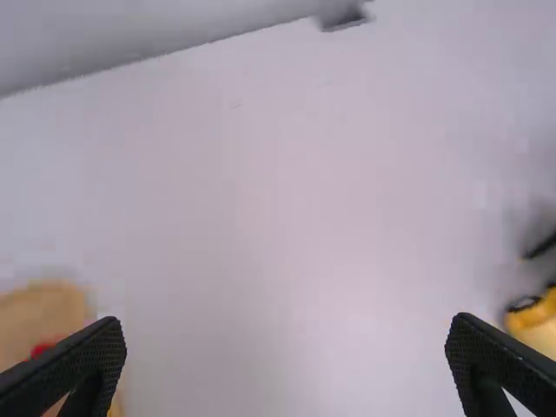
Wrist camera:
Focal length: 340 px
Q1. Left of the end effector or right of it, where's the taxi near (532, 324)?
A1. Easy: right.

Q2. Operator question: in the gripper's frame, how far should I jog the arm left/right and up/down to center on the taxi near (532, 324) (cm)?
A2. It's 19.7 centimetres right and 12.7 centimetres down.

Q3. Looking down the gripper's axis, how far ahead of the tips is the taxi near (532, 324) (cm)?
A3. 13.2 centimetres in the pointing direction.

